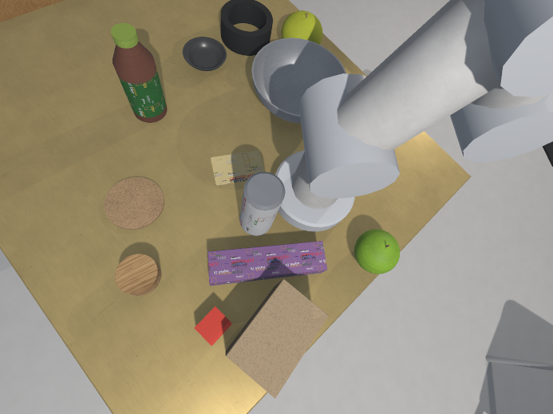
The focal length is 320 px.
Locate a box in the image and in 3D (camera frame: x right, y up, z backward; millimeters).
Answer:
[276, 337], at (1, -159, -402)

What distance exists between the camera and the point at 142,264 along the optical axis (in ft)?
1.502

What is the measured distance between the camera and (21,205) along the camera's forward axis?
490 millimetres

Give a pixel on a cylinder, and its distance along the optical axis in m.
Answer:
(138, 274), 0.453 m

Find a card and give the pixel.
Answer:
(236, 167)

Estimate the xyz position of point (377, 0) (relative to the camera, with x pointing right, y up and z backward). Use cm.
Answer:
(70.6, 143.8, -216.5)

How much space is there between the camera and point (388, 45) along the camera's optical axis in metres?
2.031

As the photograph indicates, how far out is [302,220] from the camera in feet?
1.667

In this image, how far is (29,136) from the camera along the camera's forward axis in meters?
0.527

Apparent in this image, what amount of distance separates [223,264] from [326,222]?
0.171 meters

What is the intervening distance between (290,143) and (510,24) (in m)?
0.417

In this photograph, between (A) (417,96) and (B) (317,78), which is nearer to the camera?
(A) (417,96)

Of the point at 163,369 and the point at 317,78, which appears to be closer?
the point at 163,369

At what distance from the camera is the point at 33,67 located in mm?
568

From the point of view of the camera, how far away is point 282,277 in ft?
1.656

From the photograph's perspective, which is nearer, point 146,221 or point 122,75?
point 122,75

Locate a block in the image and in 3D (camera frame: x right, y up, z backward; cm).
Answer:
(213,325), at (-8.4, -16.0, -44.5)

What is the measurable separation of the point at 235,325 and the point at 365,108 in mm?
347

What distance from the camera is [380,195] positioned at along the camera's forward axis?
583 millimetres

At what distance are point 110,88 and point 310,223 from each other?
0.425 meters

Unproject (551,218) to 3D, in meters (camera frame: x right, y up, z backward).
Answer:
(1.558, -0.068, -1.759)
